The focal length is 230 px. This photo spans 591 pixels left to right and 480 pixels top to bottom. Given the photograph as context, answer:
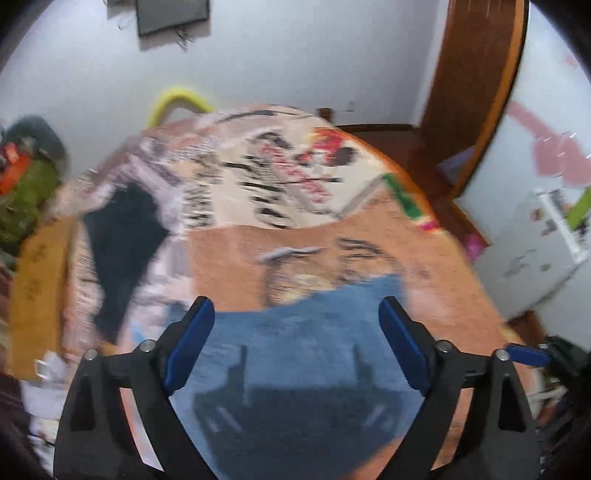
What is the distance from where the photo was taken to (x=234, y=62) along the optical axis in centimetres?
103.3

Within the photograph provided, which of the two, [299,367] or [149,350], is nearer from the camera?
[149,350]

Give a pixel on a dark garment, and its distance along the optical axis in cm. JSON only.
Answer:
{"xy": [122, 243], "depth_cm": 36.9}

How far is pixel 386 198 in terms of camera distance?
45.7cm

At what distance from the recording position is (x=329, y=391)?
0.198 metres

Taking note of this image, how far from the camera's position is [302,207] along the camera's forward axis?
46.1 centimetres

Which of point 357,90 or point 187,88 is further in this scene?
point 357,90

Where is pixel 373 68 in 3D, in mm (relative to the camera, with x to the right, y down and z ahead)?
(621, -1364, 1365)

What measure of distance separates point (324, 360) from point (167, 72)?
150.9 cm

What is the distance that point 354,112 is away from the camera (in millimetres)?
1669

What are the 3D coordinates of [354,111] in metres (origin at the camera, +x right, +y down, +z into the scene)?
(0.493, -1.076, 1.661)

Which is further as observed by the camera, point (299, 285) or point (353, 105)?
point (353, 105)

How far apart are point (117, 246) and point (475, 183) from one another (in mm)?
1685

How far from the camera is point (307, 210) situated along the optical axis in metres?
0.458

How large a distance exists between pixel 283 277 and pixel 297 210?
0.556 ft

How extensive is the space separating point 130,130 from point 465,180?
213.8cm

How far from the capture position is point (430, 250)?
348mm

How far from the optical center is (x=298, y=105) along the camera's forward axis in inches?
57.33
